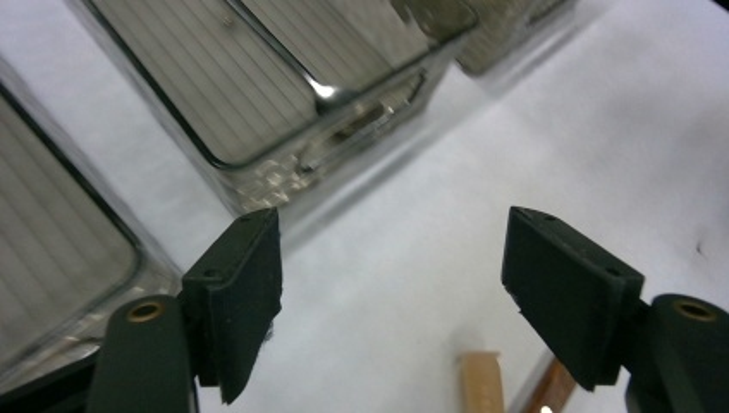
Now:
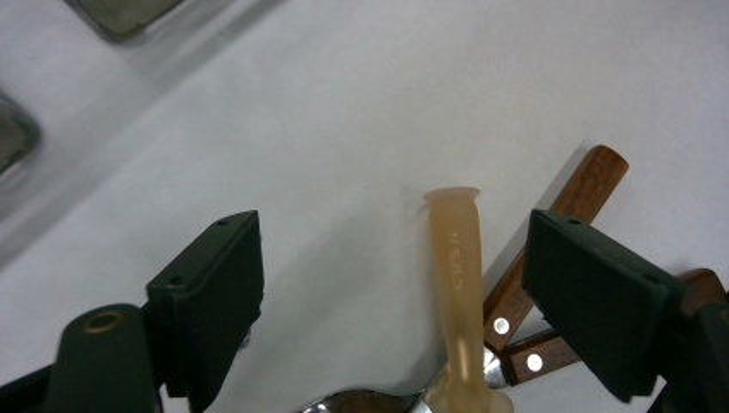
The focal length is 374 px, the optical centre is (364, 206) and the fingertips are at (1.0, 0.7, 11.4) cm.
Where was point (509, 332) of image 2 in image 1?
out of view
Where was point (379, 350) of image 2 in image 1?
out of view
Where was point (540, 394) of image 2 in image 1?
out of view
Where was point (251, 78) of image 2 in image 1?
[339, 255]
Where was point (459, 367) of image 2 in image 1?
out of view
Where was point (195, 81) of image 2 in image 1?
[300, 257]
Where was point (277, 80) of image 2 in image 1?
[357, 257]
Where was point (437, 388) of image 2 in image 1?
out of view
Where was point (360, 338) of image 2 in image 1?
out of view
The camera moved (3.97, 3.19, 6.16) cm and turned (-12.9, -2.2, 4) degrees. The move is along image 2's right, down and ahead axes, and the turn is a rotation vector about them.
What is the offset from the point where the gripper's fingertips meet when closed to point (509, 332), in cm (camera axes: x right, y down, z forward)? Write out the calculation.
Match in image 1: out of view, so can't triangulate
Depth ≈ 13.7 cm
Right of the camera = (x - centre x) · depth / focal length = (509 - 364) · 13.7 / 374 = 5.3 cm
Down from the camera = (y - centre y) · depth / focal length = (332 - 206) · 13.7 / 374 = 4.6 cm
From the fingertips = (right, down, depth) - fingertips = (5.3, 4.6, 13.7) - (1.0, 0.7, 11.4) = (4.3, 3.9, 2.3) cm
Would the fingertips close on that exact spot? no
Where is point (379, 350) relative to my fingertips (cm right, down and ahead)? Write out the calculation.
Match in image 1: out of view, so can't triangulate
Depth ≈ 14.0 cm
Right of the camera = (x - centre x) · depth / focal length = (379 - 364) · 14.0 / 374 = 0.6 cm
Down from the camera = (y - centre y) · depth / focal length = (350 - 206) · 14.0 / 374 = 5.4 cm
From the fingertips = (right, down, depth) - fingertips = (0.6, 5.4, 14.0) - (1.0, 0.7, 11.4) = (-0.4, 4.7, 2.6) cm
Would the fingertips close on that exact spot? no
